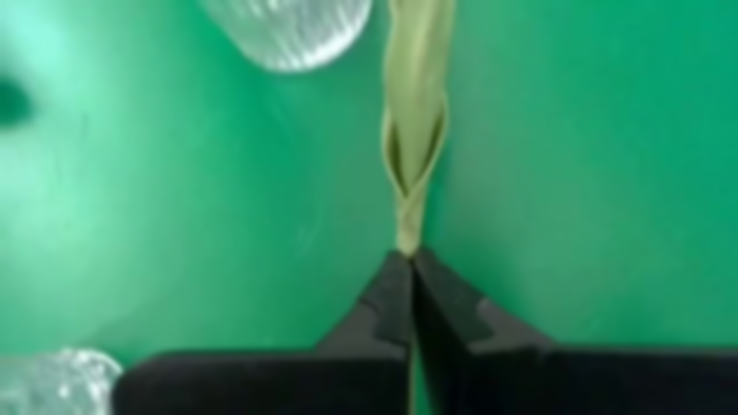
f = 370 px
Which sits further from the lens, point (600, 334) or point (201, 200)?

Point (201, 200).

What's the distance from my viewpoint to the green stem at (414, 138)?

Approx. 11.7cm.

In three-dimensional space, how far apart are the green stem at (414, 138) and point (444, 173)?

Approx. 1.6cm.

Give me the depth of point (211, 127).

Approx. 14.6cm.

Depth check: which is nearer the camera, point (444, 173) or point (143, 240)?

Point (444, 173).

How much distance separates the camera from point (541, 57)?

Approx. 12.3cm.

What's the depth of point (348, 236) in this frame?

Approx. 12.7cm.

